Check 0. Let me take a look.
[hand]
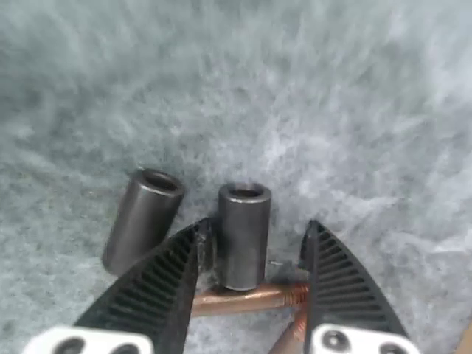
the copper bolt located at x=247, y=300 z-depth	0.128 m
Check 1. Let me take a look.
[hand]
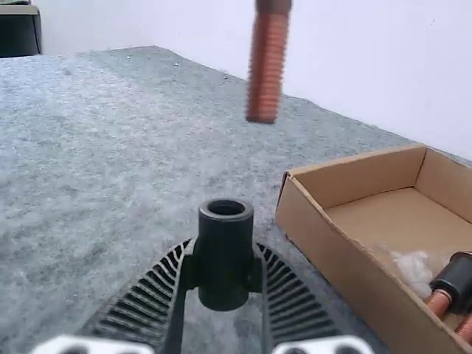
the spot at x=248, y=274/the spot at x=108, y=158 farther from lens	the spot at x=108, y=158
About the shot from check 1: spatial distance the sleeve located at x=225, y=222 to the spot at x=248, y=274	0.023 m
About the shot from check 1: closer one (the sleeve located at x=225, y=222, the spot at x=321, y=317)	the spot at x=321, y=317
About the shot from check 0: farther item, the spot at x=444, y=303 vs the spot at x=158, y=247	the spot at x=444, y=303
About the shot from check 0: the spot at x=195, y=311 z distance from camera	0.126 m
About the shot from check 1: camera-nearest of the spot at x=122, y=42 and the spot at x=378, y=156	the spot at x=378, y=156
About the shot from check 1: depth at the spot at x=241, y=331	0.161 m
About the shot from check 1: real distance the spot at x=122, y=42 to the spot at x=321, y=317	0.876 m
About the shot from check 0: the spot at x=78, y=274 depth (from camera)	0.126 m
